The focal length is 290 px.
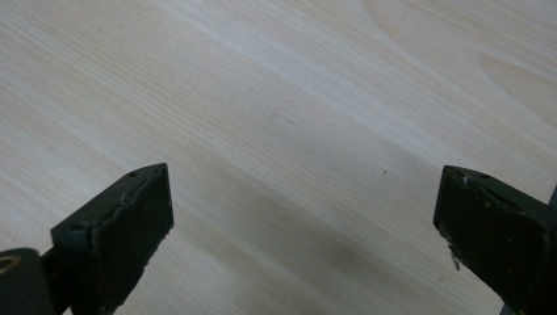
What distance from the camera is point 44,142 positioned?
140 mm

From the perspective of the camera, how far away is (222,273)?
128 millimetres

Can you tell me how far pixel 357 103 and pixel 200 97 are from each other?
0.079m

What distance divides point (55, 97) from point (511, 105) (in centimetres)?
23.1

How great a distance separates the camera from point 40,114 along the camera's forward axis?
0.143 m

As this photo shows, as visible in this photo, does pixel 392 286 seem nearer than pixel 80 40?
Yes

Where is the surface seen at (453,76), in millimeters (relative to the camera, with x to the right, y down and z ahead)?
(90, -41, 145)

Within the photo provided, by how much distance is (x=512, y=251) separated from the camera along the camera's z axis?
6.3 centimetres

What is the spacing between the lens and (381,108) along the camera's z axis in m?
0.142

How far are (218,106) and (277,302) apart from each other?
0.096 metres

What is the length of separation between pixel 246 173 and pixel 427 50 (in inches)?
4.47

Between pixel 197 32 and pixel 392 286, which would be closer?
pixel 392 286

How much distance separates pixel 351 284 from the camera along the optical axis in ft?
0.414

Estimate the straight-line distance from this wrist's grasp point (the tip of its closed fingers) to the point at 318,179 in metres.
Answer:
0.026

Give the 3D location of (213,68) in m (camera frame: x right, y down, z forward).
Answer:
(-0.033, -0.046, 0.147)

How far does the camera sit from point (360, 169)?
5.37 inches

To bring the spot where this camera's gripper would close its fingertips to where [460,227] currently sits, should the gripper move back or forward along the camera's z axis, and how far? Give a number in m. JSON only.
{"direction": "back", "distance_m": 0.034}

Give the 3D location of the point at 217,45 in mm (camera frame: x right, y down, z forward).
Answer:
(-32, -59, 150)

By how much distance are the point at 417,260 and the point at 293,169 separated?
2.72 inches

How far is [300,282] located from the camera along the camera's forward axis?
127 mm

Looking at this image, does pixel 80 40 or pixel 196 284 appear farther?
pixel 80 40

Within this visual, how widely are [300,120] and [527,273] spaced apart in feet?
0.332

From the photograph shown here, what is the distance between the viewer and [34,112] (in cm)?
14.4

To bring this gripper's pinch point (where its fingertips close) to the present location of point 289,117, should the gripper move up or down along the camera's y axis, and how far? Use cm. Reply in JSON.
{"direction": "up", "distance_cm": 2.6}

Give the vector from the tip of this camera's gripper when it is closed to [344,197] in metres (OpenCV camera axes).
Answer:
(0.022, 0.012, 0.022)
